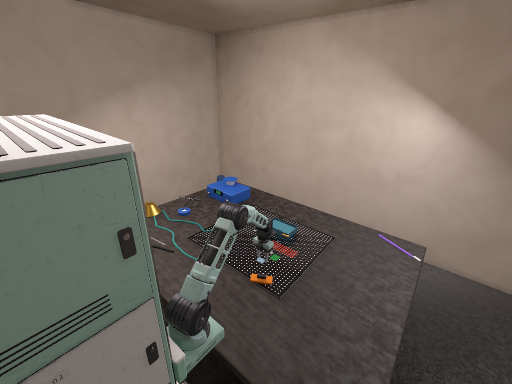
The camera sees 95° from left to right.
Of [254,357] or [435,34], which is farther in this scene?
[435,34]

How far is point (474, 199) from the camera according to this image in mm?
2311

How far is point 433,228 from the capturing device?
8.554ft

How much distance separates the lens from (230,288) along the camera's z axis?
135.5 centimetres

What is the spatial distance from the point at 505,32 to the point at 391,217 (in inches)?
74.63

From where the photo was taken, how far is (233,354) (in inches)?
40.09

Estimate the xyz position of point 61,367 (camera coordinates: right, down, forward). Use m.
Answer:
(-0.319, 0.287, 0.385)

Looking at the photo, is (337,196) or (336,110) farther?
(337,196)

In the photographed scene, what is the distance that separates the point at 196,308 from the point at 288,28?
3364 mm

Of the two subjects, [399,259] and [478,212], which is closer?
[399,259]

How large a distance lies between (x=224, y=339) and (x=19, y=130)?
3.472 feet

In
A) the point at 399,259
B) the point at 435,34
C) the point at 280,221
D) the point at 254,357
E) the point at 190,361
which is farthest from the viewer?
the point at 435,34

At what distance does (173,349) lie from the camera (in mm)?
732

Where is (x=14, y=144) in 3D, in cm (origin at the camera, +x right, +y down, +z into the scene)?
(-35.5, -7.0, 34.6)

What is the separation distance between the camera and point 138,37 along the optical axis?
2952 millimetres

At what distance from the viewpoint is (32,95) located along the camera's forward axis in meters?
2.372

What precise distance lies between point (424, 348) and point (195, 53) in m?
4.385

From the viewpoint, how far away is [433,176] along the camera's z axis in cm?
246.9

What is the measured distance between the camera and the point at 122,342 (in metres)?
0.464

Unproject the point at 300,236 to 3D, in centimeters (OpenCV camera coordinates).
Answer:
(34.8, 34.8, 183.8)

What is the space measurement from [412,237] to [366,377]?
230.6 cm

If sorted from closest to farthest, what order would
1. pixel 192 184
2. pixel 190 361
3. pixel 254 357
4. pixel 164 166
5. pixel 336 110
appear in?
pixel 190 361
pixel 254 357
pixel 336 110
pixel 164 166
pixel 192 184

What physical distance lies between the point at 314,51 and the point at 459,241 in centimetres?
268.7
